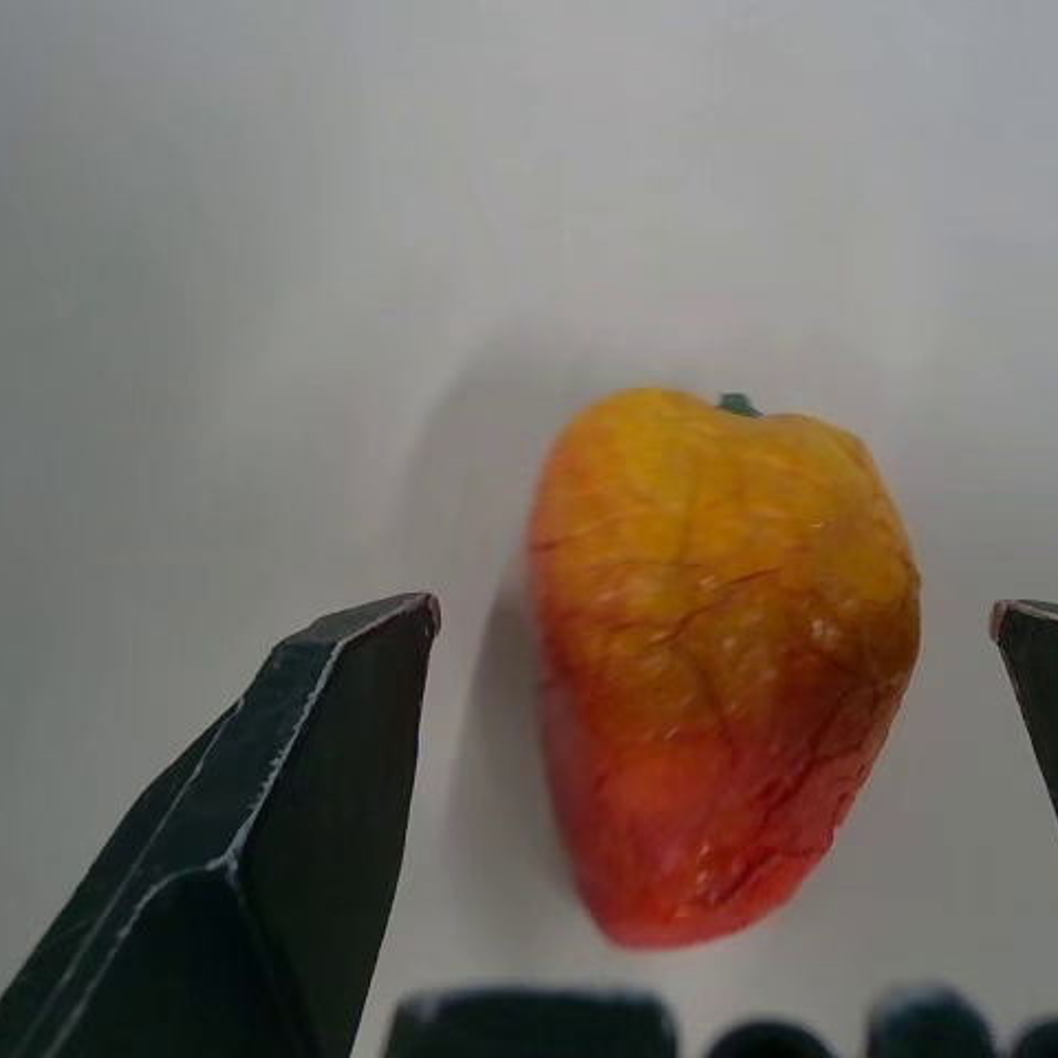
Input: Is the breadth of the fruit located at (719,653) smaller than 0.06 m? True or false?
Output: true
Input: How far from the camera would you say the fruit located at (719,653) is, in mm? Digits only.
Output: 95
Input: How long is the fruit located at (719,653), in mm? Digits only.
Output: 63
